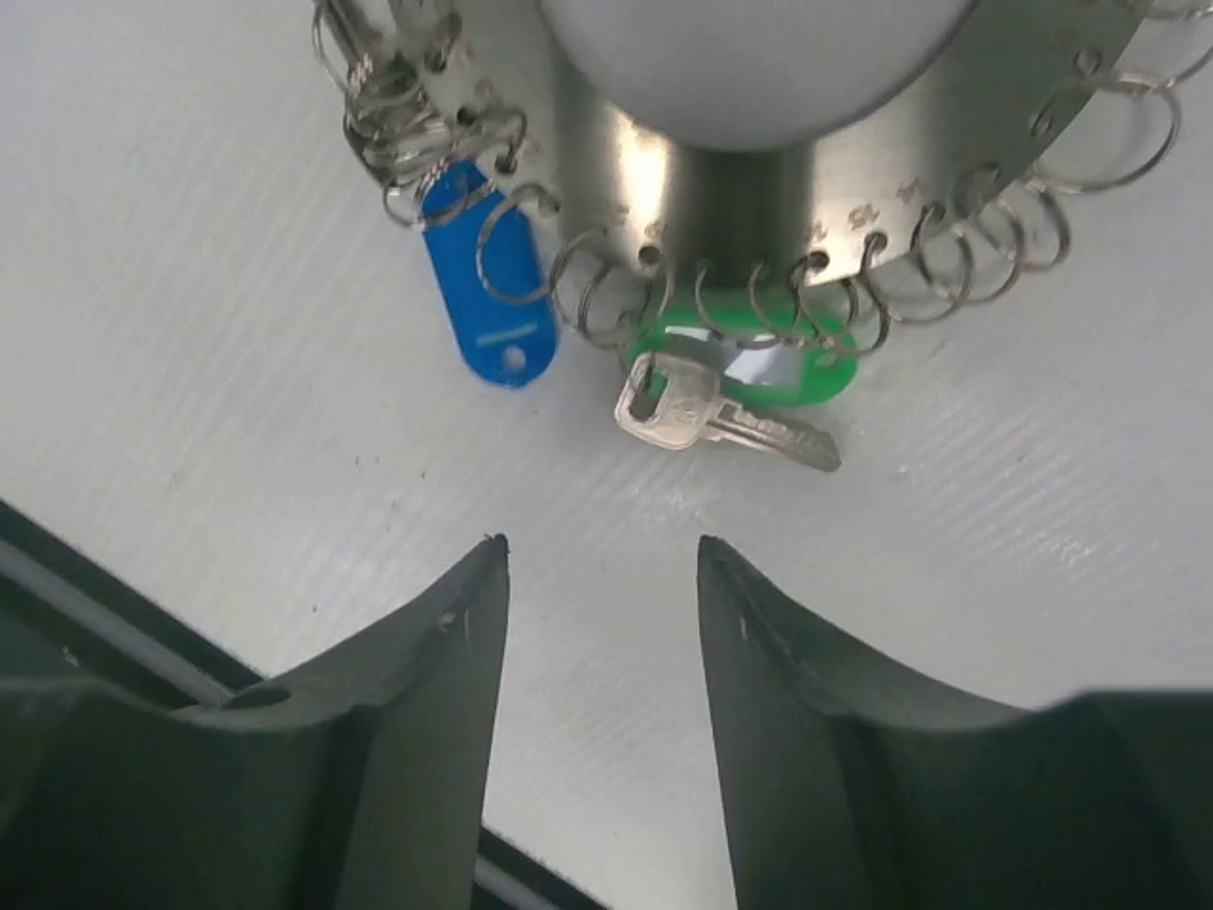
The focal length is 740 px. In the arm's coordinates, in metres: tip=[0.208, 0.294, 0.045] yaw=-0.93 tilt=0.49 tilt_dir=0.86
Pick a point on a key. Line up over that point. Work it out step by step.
Key: pixel (692, 412)
Spot straight below the gripper: (620, 481)
Offset right in the picture ≈ 0.017 m
Offset up in the picture ≈ 0.019 m
Picture right, in the arm's axes = (cos(yaw), sin(yaw)) = (cos(-0.93), sin(-0.93)) = (0.598, -0.802)
Picture up, in the arm's axes = (-sin(yaw), cos(yaw)) = (0.802, 0.598)
Move = offset right × picture right + offset up × picture up = 0.017 × (0.598, -0.802) + 0.019 × (0.802, 0.598) = (0.025, -0.002) m
New position = tip + move = (0.208, 0.294) + (0.025, -0.002) = (0.233, 0.292) m
Length of the move = √(0.025² + (-0.002)²) = 0.025 m
Lined up before the move (within 0.02 m)? 0.025 ≥ 0.02, so no
